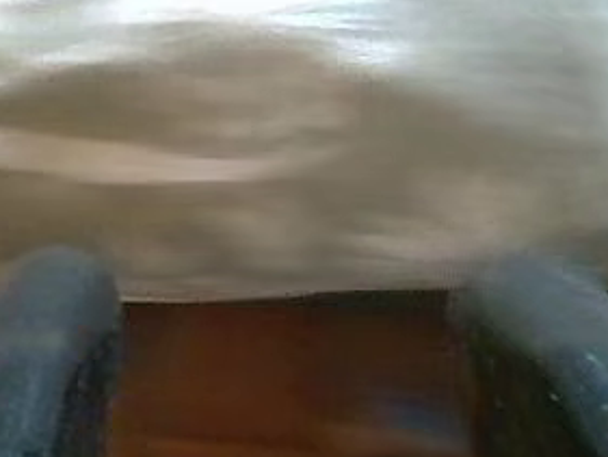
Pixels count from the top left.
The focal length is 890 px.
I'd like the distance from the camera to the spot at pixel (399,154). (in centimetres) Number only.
28.1
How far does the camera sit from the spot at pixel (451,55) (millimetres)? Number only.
264
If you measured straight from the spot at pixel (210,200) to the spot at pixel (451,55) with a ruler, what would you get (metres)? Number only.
0.091
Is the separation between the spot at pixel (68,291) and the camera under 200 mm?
Yes
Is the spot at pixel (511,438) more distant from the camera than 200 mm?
No
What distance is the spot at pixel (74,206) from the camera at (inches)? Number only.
11.9
